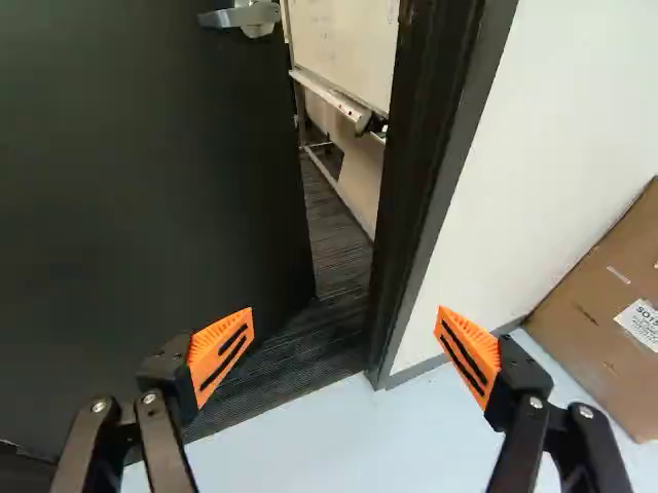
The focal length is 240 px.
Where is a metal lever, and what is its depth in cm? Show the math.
Location: (242, 16)
Endpoints: (198, 19), (280, 19)
Span in pixels = 280 - 198 = 82 px
Actual span ≈ 14.3 cm
Distance = focal length * actual span / span in pixels = 240 * 14.3 / 82 = 41.9 cm
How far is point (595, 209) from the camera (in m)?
0.551
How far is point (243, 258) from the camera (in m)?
0.749
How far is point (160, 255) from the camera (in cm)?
56.1
